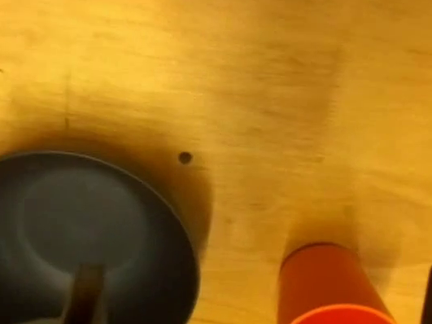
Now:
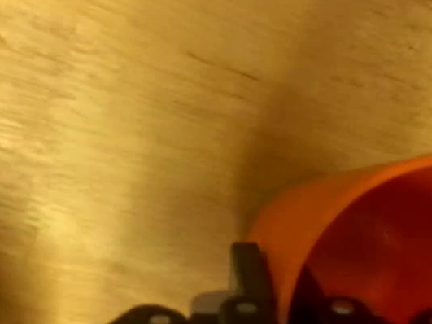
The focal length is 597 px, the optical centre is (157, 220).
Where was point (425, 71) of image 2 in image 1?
out of view
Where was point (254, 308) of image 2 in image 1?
on the gripper
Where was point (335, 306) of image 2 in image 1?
on the gripper
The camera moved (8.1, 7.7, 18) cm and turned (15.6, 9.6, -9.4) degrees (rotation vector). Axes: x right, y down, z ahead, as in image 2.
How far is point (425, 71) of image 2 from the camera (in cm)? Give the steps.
In image 1: out of view, so can't triangulate
Estimated depth ≈ 20.3 cm
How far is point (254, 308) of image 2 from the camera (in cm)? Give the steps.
In image 1: it moves with the camera, so can't triangulate
Estimated depth ≈ 12.7 cm
